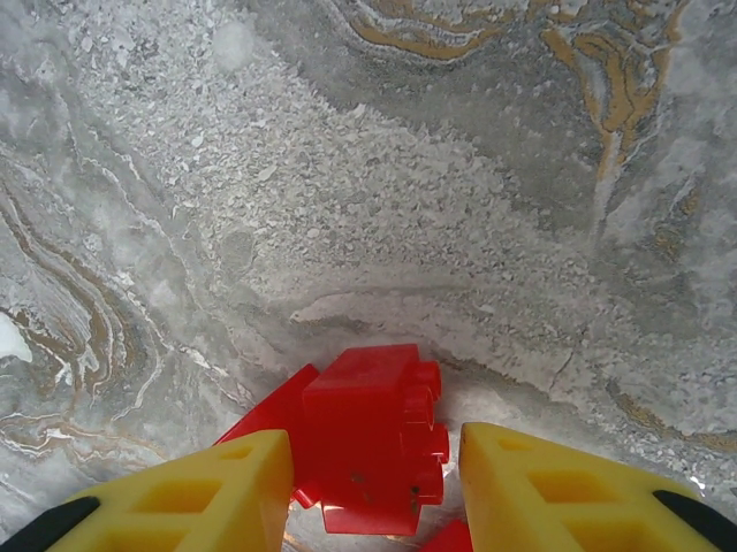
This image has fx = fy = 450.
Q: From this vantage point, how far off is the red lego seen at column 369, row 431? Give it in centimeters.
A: 8.7 cm.
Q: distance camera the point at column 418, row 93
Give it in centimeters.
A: 10.7 cm.
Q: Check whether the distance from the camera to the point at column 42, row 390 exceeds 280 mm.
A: No.
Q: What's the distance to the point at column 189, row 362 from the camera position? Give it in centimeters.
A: 13.5 cm.
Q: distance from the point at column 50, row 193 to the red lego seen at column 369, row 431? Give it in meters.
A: 0.127 m.
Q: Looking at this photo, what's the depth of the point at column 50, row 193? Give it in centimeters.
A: 14.0 cm.
